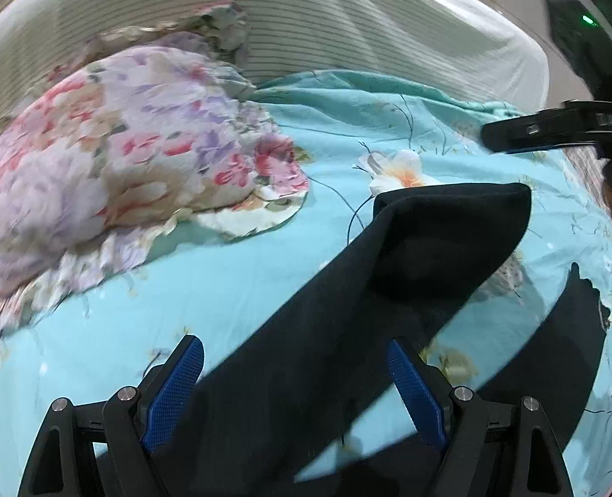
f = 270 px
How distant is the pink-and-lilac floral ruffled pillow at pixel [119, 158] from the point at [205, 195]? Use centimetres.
Roughly 9.5 centimetres.
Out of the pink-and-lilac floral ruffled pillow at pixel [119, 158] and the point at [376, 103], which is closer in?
The pink-and-lilac floral ruffled pillow at pixel [119, 158].
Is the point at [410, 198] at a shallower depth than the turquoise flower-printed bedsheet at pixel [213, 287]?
Yes.
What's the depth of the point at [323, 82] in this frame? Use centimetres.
Roughly 31.7 centimetres.
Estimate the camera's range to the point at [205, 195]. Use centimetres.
Roughly 23.9 centimetres.
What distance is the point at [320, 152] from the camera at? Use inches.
Roughly 12.1 inches.
